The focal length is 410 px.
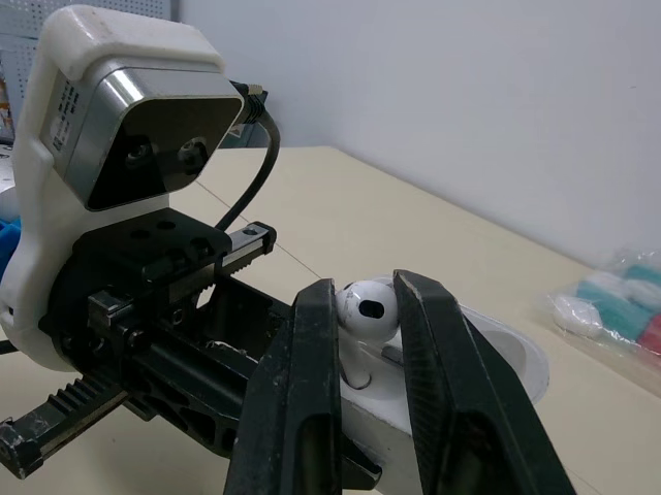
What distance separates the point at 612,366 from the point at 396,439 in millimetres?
408

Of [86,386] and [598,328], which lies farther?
[598,328]

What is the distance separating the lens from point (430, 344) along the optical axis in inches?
2.69

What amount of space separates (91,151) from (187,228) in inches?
1.73

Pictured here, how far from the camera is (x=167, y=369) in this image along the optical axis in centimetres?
10.5

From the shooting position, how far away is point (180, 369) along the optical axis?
0.106 meters

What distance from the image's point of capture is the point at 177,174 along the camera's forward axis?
0.400 feet

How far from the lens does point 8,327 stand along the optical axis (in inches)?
4.54

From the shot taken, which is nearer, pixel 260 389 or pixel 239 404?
pixel 260 389

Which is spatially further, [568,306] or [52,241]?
[568,306]

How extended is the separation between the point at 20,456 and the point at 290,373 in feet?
0.253

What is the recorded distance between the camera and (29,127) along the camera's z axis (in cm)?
9.5

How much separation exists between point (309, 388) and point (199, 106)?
76 mm

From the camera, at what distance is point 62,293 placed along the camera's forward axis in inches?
4.60

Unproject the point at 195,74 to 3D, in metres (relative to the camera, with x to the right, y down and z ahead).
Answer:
(-0.035, -0.044, 0.101)

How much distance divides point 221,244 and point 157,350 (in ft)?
0.128

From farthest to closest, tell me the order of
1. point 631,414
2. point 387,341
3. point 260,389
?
point 631,414, point 387,341, point 260,389

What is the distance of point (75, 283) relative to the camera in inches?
4.58

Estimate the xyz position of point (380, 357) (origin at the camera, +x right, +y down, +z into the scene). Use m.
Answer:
(0.011, 0.025, 0.095)

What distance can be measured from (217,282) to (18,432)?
6.5 centimetres

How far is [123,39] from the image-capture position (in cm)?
8.6

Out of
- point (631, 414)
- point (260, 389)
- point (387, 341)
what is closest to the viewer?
point (260, 389)

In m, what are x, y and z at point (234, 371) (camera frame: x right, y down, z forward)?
(-0.025, 0.031, 0.103)
